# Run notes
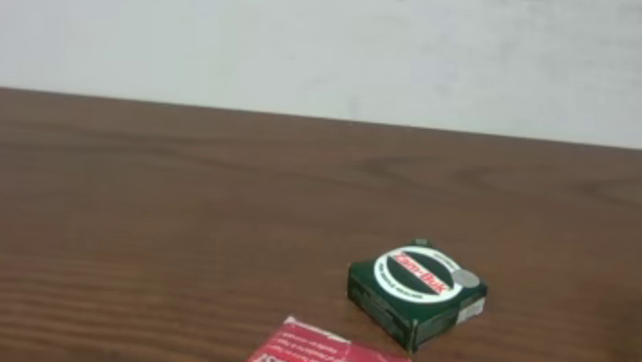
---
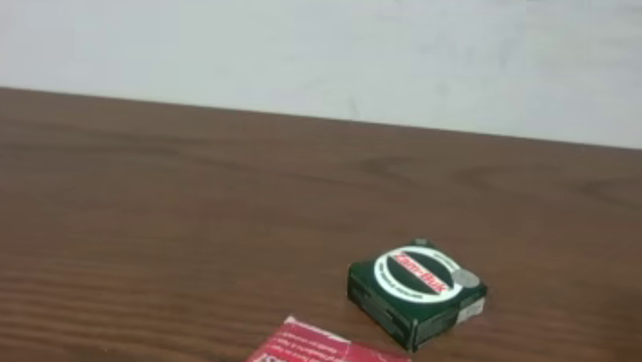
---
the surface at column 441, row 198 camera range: 49.0 cm
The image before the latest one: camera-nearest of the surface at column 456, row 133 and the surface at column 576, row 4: the surface at column 576, row 4
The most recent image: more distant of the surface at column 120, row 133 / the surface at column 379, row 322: the surface at column 120, row 133
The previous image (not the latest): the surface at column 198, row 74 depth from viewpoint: 63.5 cm
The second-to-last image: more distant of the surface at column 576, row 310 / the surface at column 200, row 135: the surface at column 200, row 135
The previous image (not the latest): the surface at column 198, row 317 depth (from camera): 36.3 cm
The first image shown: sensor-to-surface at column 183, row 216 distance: 46.3 cm
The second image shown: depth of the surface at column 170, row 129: 60.1 cm
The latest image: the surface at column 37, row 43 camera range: 65.0 cm
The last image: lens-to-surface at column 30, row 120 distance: 61.4 cm
